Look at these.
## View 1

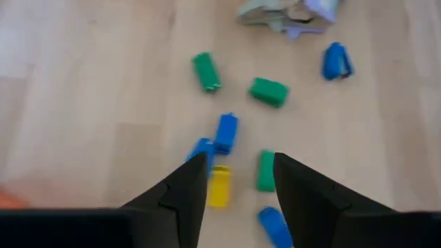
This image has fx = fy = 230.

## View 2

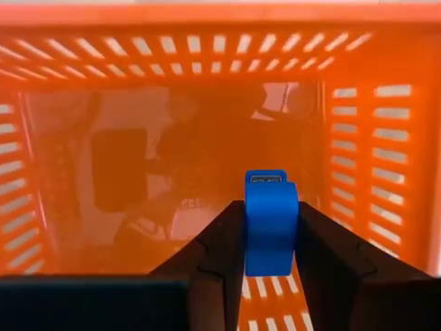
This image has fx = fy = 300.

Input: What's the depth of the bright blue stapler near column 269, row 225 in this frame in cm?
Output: Approximately 8.9cm
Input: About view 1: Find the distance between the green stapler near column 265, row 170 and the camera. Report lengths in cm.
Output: Approximately 21.2cm
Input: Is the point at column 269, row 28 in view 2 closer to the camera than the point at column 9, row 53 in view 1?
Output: Yes
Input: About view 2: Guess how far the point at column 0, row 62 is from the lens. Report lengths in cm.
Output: Approximately 8.9cm
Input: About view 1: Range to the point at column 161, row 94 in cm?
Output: Approximately 24.0cm
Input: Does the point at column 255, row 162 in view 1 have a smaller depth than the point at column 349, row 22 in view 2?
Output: No
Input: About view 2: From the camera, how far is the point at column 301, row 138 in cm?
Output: Approximately 13.1cm
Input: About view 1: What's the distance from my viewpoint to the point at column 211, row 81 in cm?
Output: Approximately 23.1cm
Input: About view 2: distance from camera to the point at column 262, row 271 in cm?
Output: Approximately 9.3cm
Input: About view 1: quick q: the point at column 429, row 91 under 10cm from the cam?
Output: No
